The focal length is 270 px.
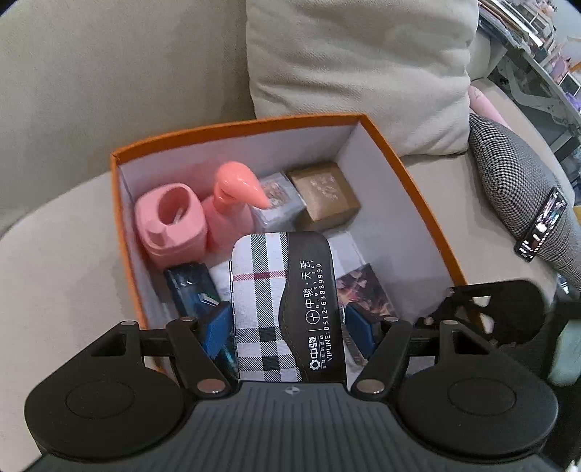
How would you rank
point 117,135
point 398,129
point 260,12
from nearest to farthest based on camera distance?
point 260,12
point 117,135
point 398,129

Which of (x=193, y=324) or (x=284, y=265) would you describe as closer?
(x=193, y=324)

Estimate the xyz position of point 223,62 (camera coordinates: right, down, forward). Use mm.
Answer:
(-80, -212, 256)

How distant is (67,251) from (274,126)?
0.754 feet

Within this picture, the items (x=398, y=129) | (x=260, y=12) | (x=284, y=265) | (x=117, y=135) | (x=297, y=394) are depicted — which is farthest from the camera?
(x=398, y=129)

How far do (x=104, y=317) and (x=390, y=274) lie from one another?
270mm

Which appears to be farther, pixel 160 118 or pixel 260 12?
pixel 160 118

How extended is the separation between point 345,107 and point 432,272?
0.19 m

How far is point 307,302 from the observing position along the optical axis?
0.461 ft

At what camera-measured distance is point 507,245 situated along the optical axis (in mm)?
367

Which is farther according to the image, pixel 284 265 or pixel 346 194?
pixel 346 194

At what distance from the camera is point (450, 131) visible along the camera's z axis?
1.133 feet

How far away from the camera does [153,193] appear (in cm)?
16.6

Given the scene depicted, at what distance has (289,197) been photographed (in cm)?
23.1

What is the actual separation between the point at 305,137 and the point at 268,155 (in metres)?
0.04

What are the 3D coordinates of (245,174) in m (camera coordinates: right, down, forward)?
(-0.030, -0.045, 0.162)

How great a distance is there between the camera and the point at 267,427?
49mm

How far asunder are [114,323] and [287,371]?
16.9 cm

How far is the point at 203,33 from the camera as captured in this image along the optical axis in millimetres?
219

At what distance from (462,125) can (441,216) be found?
17.1 centimetres

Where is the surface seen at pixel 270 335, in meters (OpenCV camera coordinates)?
(-0.012, 0.043, 0.133)

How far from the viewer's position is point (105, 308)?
0.655 feet

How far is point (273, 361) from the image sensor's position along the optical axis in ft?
0.42
